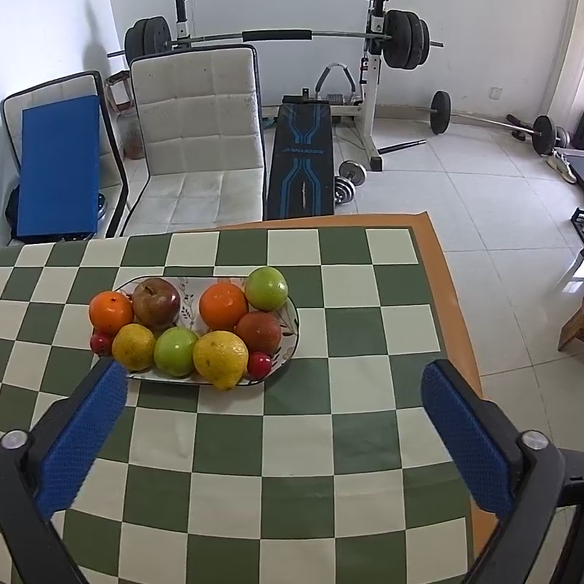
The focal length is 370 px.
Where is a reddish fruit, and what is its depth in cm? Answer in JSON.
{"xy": [260, 330], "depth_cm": 41.0}
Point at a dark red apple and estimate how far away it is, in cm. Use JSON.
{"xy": [155, 298], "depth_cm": 43.6}
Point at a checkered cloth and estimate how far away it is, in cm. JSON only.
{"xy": [306, 496], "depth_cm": 33.5}
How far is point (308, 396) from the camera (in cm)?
41.2
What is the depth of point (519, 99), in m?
2.051
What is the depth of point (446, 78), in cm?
200.9
